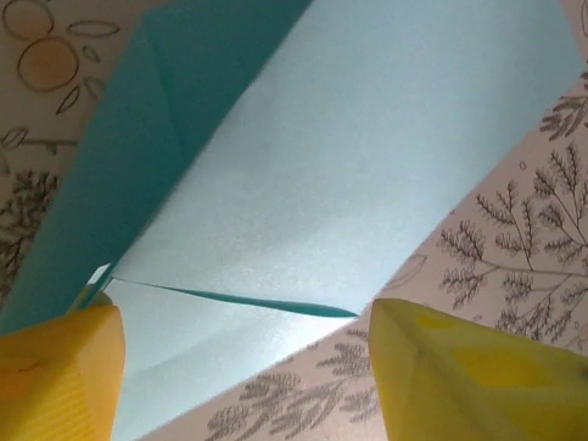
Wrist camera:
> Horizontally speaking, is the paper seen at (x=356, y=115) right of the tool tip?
yes
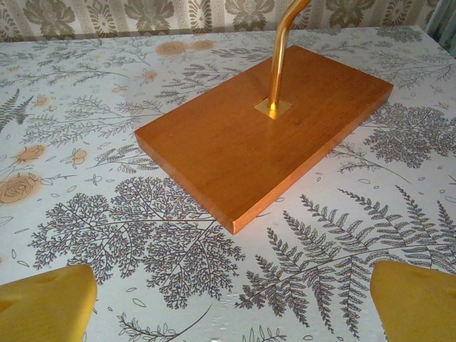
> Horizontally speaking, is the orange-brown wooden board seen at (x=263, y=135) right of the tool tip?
yes
